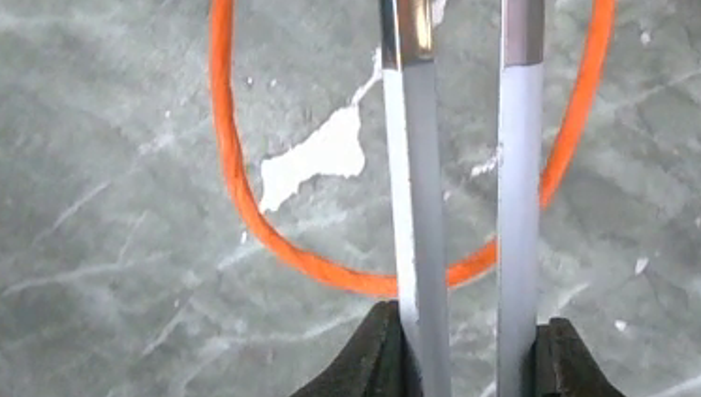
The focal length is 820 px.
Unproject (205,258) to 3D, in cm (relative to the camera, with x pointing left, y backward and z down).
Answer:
(3.9, -23.8, 1.7)

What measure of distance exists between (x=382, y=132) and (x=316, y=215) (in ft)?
0.097

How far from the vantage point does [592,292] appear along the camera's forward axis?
8.28 inches

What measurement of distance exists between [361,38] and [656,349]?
0.113m

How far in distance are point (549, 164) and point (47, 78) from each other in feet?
0.443

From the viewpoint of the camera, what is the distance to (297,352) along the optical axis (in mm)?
237

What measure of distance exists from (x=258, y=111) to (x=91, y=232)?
0.201 ft

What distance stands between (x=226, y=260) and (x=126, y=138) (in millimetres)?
42

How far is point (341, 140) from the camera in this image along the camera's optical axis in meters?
0.219

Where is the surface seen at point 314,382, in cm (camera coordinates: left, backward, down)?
(0.4, -10.9, 2.4)

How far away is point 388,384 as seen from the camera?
0.110 metres

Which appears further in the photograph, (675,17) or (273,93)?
(273,93)

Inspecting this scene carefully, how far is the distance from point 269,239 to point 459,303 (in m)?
0.054

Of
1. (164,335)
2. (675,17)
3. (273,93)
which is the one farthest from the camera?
(164,335)

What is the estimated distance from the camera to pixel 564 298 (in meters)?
0.213

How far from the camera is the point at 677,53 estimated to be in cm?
19.1

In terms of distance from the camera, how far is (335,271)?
227 millimetres

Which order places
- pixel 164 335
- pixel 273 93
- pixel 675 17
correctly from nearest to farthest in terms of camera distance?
pixel 675 17 → pixel 273 93 → pixel 164 335

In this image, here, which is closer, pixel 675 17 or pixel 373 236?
pixel 675 17

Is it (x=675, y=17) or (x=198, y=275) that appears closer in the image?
(x=675, y=17)

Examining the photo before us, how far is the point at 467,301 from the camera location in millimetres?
219

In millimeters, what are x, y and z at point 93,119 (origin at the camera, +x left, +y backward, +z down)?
(67, -236, -21)

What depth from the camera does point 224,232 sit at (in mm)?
234
